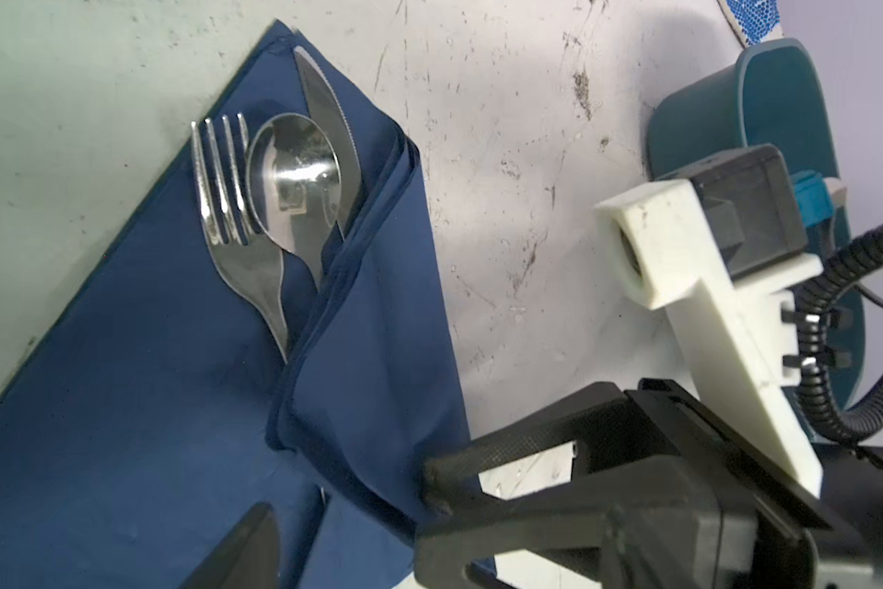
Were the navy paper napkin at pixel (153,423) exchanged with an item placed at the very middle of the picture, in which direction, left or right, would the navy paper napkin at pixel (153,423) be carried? right
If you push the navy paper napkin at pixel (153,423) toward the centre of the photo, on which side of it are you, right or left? left
